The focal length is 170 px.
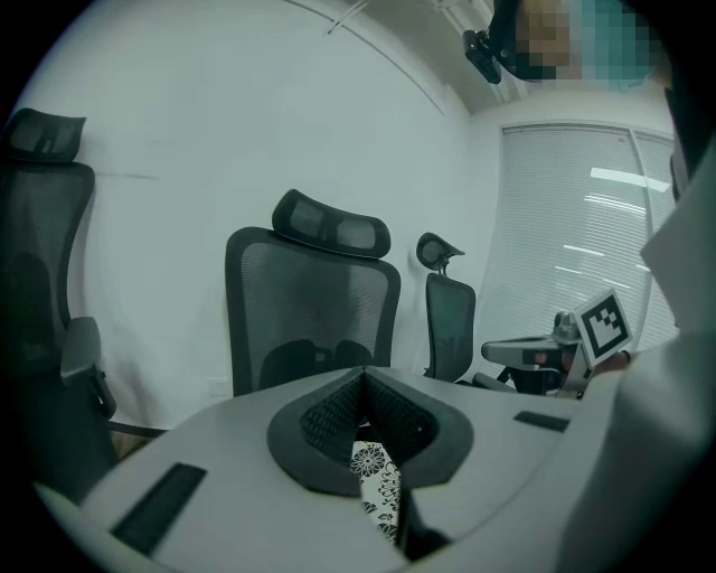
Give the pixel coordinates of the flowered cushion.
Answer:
(378, 495)

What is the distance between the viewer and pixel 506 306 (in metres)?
0.870

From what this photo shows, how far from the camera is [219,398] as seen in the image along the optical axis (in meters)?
0.470

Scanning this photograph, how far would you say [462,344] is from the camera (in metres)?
0.761

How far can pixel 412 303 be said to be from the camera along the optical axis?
39.11 inches

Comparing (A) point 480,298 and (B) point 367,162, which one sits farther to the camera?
(A) point 480,298

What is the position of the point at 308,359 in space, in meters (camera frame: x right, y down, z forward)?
(-0.123, 0.177, 0.375)

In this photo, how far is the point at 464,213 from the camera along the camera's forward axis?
109.4 cm

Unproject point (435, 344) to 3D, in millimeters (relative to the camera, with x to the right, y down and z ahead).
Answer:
(301, 234, 621)

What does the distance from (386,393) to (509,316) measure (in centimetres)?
120.2

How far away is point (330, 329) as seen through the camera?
421mm

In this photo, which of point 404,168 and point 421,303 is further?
point 421,303

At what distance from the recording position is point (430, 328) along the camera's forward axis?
628 millimetres

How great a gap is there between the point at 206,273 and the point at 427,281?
75.9 cm

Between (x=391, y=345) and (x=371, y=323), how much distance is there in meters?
0.101

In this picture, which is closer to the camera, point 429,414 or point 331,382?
point 429,414

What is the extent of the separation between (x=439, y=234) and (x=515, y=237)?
0.525 meters

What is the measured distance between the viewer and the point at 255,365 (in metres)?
0.309
